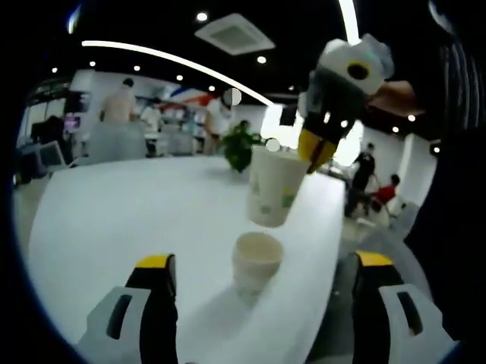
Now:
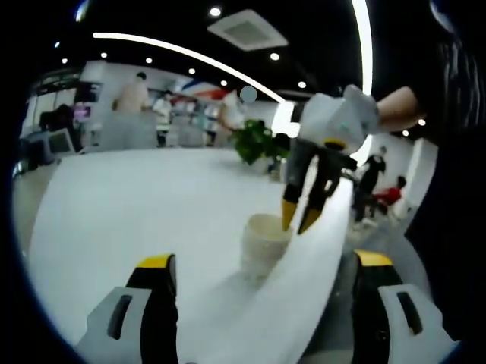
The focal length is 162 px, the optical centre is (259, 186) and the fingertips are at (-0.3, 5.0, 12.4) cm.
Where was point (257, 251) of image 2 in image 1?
[251, 267]
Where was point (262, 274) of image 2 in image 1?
[257, 290]
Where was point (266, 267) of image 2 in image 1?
[261, 282]
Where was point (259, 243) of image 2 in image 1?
[252, 261]
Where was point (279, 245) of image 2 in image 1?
[271, 261]
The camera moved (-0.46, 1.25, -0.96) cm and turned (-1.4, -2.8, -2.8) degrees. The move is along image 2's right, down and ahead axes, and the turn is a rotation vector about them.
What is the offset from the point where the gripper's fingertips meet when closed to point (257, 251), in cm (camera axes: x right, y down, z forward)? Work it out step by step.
In image 1: (251, 267)
Lens distortion: too large to triangulate
Estimated depth ≈ 20.7 cm
Right of the camera ≈ -0.3 cm
Down from the camera ≈ 8.8 cm
Offset = (right, down, depth) − fingertips = (-0.3, 8.8, 20.7) − (-0.3, 5.0, 12.4) = (0.0, 3.8, 8.3) cm
Between the fingers? no
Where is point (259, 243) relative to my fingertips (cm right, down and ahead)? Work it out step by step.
In image 1: (252, 261)
Lens distortion: too large to triangulate
Estimated depth ≈ 20.3 cm
Right of the camera ≈ 0.0 cm
Down from the camera ≈ 7.5 cm
Offset = (right, down, depth) − fingertips = (0.0, 7.5, 20.3) − (-0.3, 5.0, 12.4) = (0.3, 2.5, 7.9) cm
Between the fingers? no
